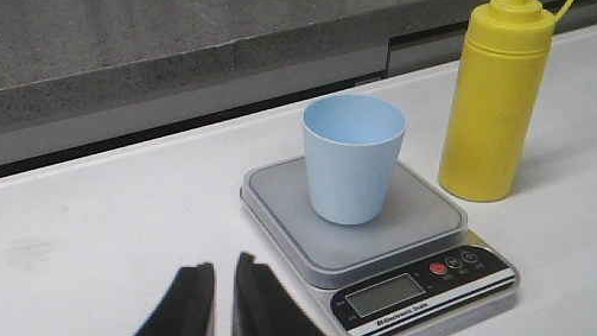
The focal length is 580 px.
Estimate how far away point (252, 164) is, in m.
0.60
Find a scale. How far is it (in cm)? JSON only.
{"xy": [395, 274], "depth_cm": 43.1}
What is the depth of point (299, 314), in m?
0.10
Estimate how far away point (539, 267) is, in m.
0.46
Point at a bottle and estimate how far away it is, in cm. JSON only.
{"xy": [509, 35], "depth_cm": 44.1}
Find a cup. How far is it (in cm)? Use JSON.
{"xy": [354, 132], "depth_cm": 46.0}
